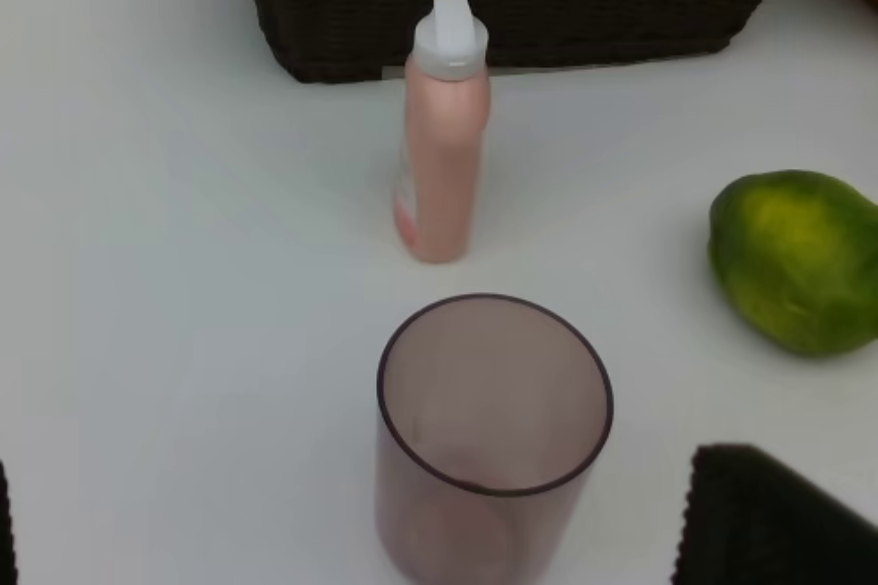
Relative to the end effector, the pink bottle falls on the right.
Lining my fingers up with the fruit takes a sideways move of eighteen centimetres to the right.
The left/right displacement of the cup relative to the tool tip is six centimetres to the right.
